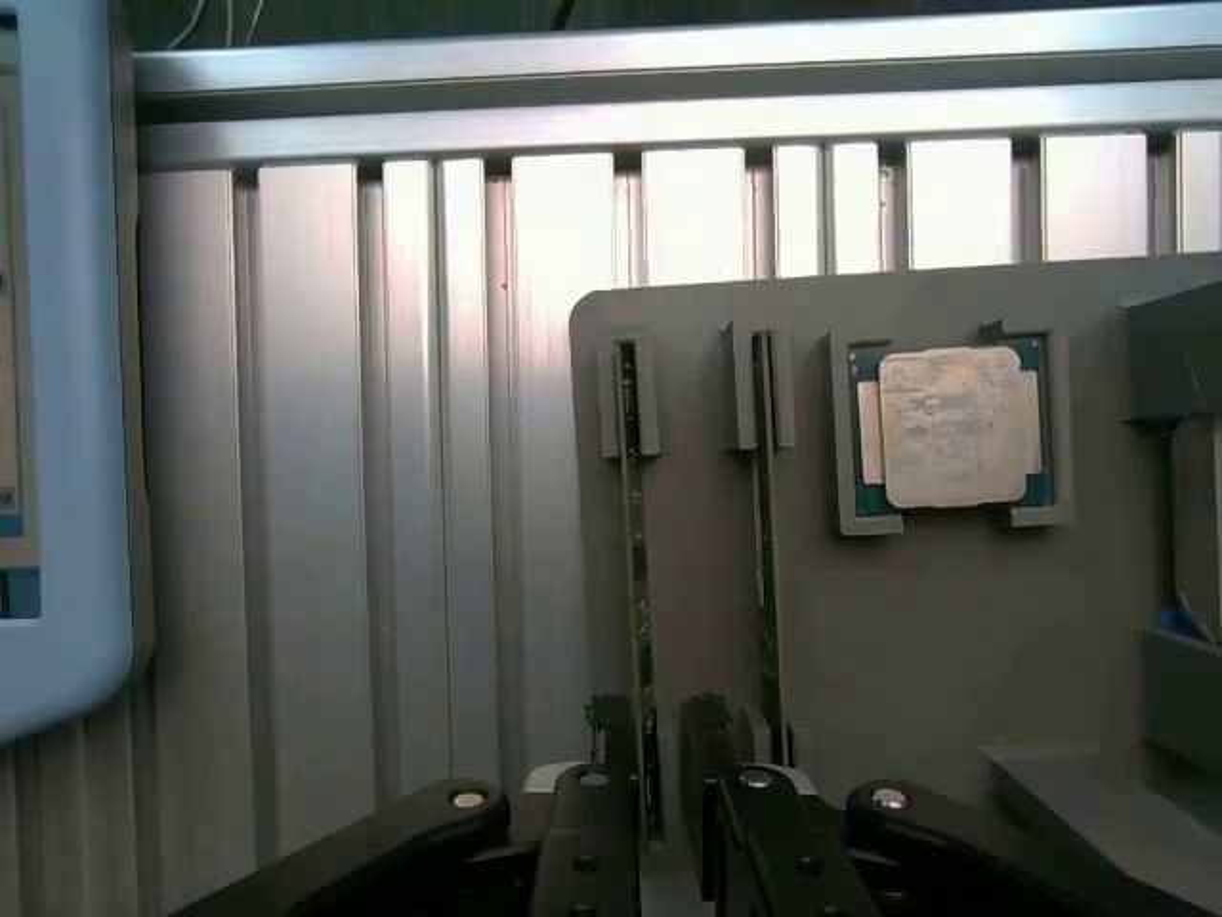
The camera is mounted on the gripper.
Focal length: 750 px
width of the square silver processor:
43 mm.
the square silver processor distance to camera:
204 mm.
